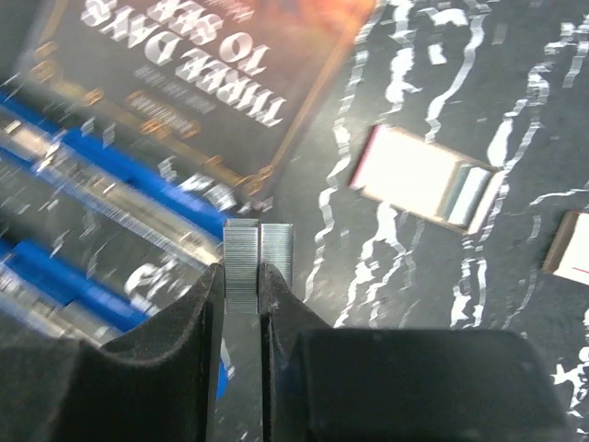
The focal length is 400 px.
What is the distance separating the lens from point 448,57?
23.0 centimetres

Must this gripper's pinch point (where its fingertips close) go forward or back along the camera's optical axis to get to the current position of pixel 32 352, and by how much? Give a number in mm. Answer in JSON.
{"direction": "back", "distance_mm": 117}

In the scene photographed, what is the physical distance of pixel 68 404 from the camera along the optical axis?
3.3 cm

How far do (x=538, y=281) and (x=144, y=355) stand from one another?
0.861ft

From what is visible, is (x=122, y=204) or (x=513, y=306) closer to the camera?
(x=122, y=204)

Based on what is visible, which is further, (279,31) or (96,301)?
(96,301)

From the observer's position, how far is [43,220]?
225 mm

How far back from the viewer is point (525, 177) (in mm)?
246

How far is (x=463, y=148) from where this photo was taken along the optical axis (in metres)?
0.240

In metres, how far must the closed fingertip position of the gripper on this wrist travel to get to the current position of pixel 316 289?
0.107

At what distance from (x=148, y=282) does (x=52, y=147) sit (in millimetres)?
93

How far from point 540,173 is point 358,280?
124 millimetres

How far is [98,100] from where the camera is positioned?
204mm

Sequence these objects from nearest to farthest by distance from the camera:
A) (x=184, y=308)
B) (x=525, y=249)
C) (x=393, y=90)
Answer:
1. (x=184, y=308)
2. (x=393, y=90)
3. (x=525, y=249)

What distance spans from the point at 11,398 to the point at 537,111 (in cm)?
27.7

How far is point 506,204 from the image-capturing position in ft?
0.815

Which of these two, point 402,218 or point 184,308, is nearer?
point 184,308

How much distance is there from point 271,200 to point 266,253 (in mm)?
89

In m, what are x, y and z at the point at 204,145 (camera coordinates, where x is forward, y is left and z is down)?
(0.217, 0.050, -0.042)

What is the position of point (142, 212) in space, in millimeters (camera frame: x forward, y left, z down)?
(203, 80, -5)

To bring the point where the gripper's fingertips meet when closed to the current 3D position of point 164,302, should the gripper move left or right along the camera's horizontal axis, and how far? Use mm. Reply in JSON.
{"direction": "left", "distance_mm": 61}

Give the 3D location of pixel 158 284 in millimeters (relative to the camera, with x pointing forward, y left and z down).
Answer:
(238, 83, 39)

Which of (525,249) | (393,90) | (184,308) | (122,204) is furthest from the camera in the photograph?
(525,249)

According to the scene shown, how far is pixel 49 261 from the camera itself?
0.742ft

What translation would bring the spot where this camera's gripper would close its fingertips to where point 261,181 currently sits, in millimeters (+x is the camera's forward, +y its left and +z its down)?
(76, -1, -41)

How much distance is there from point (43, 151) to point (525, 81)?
267mm

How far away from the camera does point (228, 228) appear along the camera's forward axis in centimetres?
14.4
